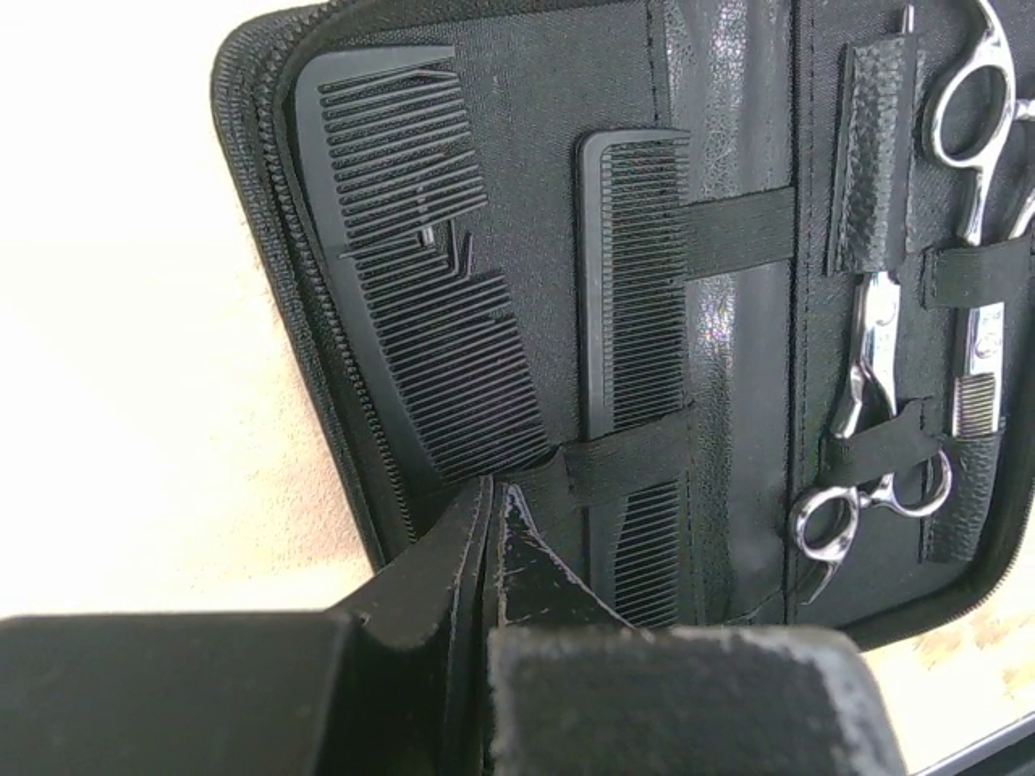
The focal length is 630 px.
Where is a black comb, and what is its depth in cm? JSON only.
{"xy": [385, 149], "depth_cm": 11.9}
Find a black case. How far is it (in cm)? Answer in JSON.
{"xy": [741, 73], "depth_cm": 14.4}
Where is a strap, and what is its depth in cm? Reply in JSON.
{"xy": [982, 275], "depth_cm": 17.2}
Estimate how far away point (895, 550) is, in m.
0.216
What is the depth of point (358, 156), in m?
0.118
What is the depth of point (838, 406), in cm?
18.2
